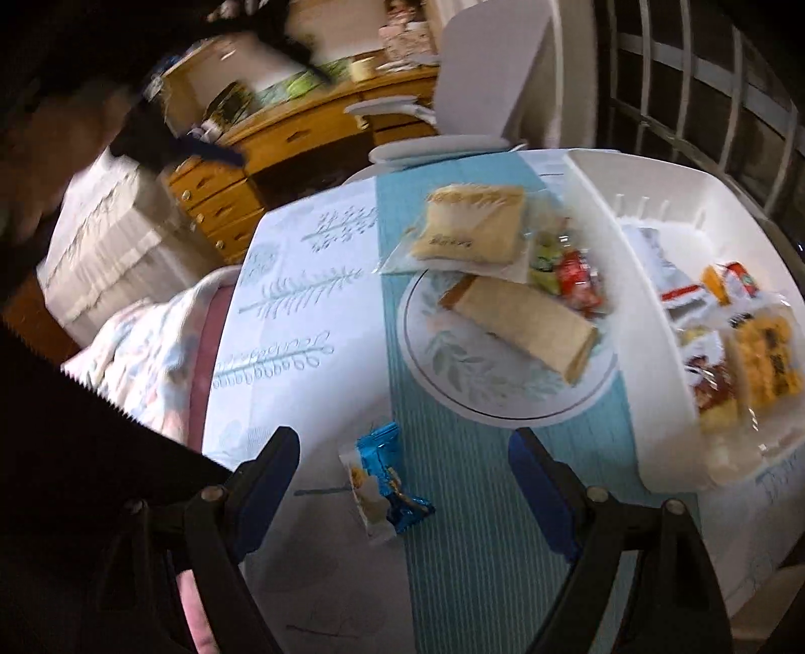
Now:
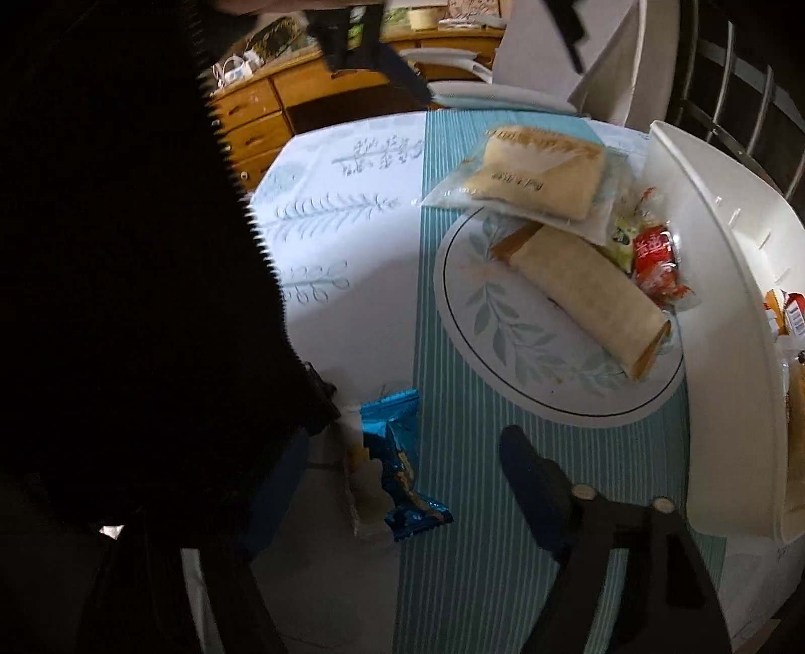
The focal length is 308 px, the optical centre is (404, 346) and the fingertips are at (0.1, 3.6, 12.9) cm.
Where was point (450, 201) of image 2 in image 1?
[401, 267]
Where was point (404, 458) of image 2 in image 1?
[393, 471]
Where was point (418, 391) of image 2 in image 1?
[397, 422]
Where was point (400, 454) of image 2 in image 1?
[389, 468]
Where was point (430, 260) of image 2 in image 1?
[393, 319]
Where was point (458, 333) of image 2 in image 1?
[421, 374]
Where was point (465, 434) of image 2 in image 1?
[437, 448]
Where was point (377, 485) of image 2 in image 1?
[376, 493]
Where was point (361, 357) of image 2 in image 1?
[352, 405]
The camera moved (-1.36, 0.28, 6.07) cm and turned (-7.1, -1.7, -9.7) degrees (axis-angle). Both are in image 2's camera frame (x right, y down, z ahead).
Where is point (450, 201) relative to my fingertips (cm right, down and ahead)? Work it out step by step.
Same point in image 1: (401, 267)
Lens distortion: too large to triangulate
Estimated depth ≈ 23.0 cm
Right of the camera ≈ 3.7 cm
Down from the camera ≈ -11.8 cm
From the fingertips = (right, down, depth) − fingertips = (3.7, -11.8, 23.0) − (0.1, 3.6, 12.9) = (3.6, -15.4, 10.1) cm
Between the fingers? no
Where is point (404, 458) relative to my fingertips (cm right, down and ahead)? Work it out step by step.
Same point in image 1: (393, 471)
Lens distortion: too large to triangulate
Estimated depth ≈ 14.0 cm
Right of the camera ≈ 0.0 cm
Down from the camera ≈ 5.3 cm
From the fingertips = (right, down, depth) − fingertips = (0.0, 5.3, 14.0) − (0.1, 3.6, 12.9) = (-0.1, 1.7, 1.1) cm
Between the fingers? no
